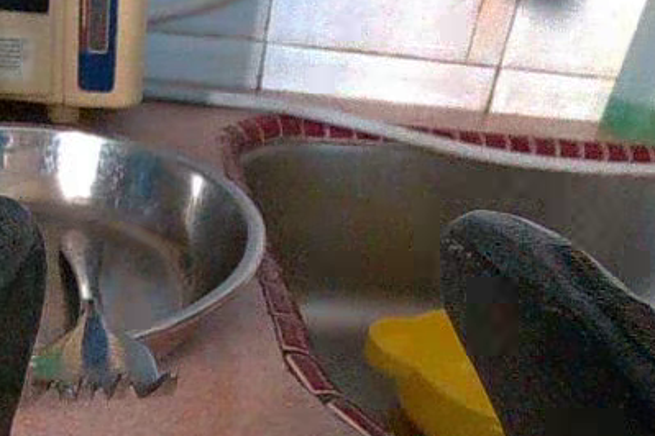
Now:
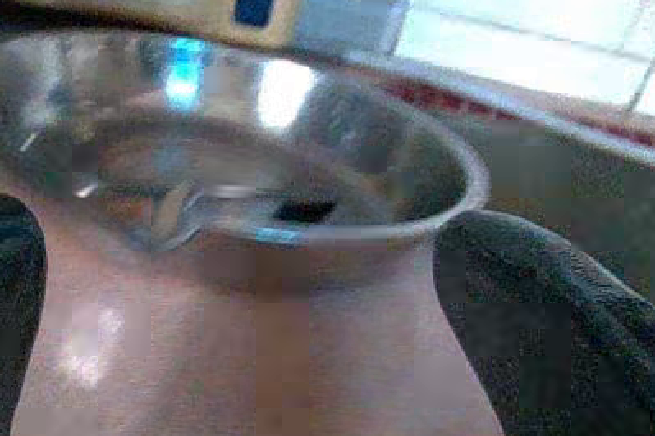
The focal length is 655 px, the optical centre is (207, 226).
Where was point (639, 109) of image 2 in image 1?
[493, 112]
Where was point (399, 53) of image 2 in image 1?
[265, 87]
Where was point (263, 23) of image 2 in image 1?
[109, 86]
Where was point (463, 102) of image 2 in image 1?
[326, 128]
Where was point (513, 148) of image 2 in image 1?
[375, 166]
